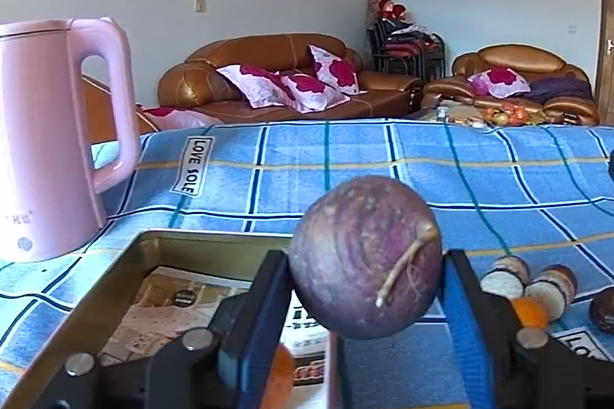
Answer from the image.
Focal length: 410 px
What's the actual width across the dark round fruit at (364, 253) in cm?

4.1 centimeters

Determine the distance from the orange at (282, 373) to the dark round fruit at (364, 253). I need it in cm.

12.3 centimeters

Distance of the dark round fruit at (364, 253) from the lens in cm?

10.2 centimeters

